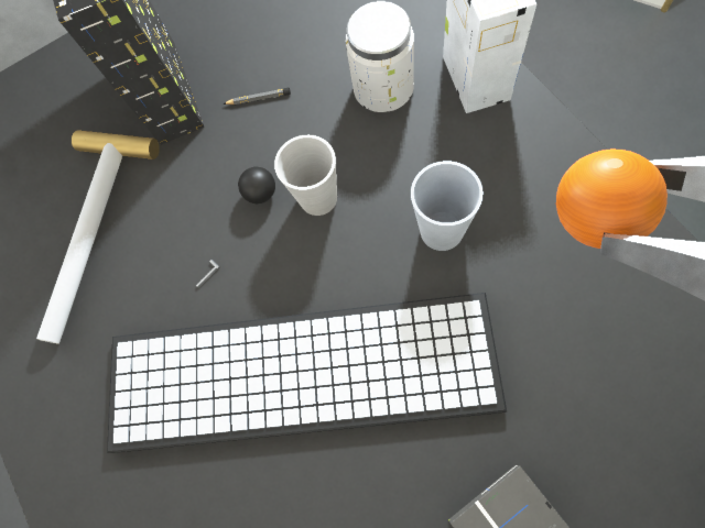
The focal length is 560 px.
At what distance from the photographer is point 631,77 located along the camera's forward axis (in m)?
1.766

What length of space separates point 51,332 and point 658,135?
1.716m

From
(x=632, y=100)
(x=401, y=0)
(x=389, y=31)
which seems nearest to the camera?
(x=389, y=31)

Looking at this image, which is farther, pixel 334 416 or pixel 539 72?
pixel 539 72

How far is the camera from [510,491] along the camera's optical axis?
0.539m

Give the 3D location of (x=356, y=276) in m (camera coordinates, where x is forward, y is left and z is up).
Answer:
(0.657, -0.005, -0.015)

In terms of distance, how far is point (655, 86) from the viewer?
174.7 centimetres

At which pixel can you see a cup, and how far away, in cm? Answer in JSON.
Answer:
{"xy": [306, 171], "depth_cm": 67.3}

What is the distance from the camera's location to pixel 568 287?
2.057 ft

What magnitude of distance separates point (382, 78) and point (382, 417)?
385mm

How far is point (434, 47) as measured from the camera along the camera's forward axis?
0.749 meters

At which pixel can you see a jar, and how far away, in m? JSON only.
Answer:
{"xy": [381, 56], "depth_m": 0.622}

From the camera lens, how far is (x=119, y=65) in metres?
0.604

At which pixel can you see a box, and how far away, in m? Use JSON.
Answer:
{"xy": [486, 47], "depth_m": 0.600}

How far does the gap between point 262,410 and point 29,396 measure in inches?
11.22

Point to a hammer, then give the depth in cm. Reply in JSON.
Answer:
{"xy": [89, 219], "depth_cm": 69.3}

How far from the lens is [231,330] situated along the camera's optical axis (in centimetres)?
63.5

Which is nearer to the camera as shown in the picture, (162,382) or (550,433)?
(550,433)

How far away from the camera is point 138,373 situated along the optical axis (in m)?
0.633

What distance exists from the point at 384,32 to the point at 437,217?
218 mm

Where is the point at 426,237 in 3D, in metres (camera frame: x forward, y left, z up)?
(0.624, -0.083, 0.030)
